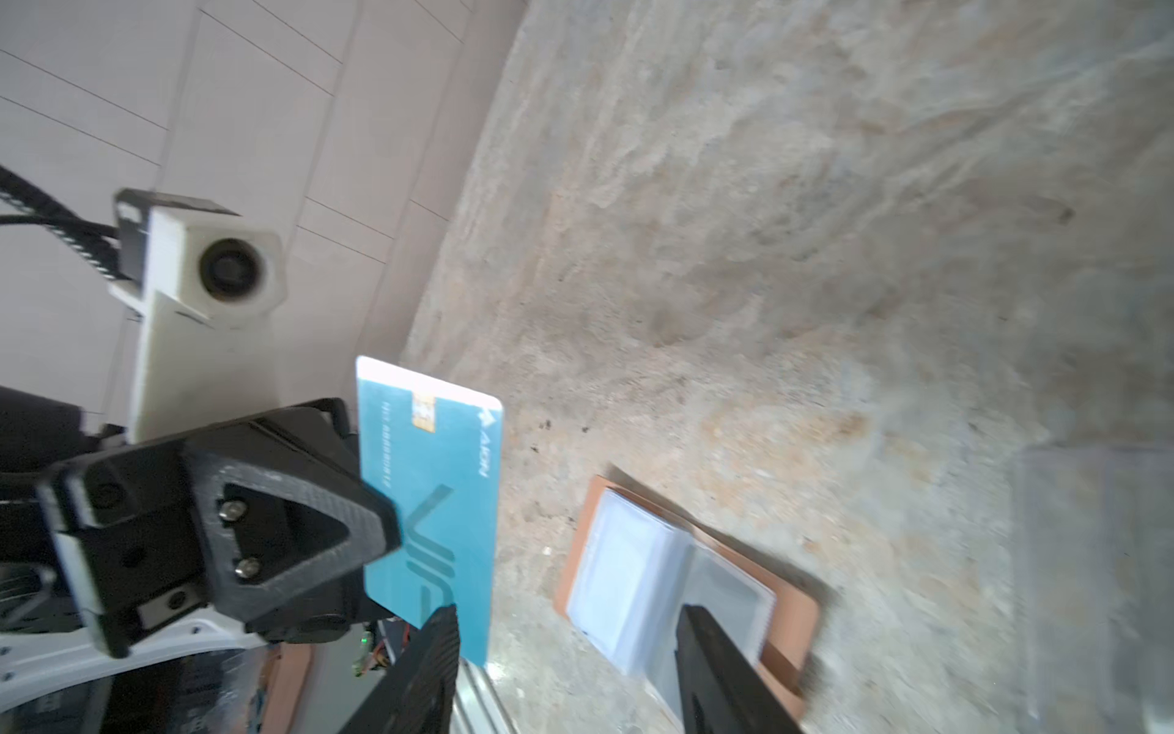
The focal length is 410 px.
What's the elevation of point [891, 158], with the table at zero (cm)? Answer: 0.0 centimeters
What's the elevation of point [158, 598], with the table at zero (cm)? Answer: 24.7 centimeters
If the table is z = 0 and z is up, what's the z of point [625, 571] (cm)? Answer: 1.6 centimeters
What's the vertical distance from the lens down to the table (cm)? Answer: 26.1 centimeters
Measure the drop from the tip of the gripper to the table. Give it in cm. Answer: 18.4 centimeters
